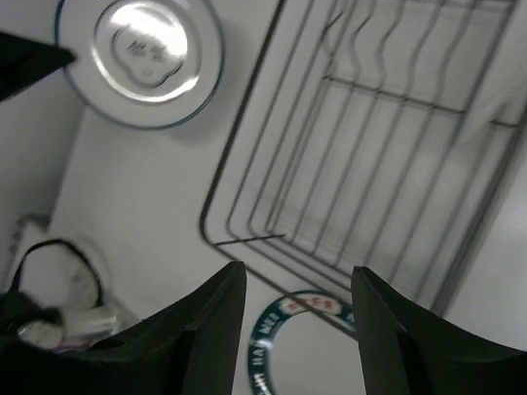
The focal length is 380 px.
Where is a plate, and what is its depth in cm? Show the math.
Pixel: (145, 39)
Endpoints: (77, 54), (223, 54)
Size in pixels = 223 − 77 = 146 px
True size ≈ 16.0 cm
Distance = focal length × true size / size in pixels = 380 × 16.0 / 146 = 41.6 cm
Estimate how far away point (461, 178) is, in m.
0.369
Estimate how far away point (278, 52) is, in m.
0.493
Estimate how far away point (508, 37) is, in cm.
19.9
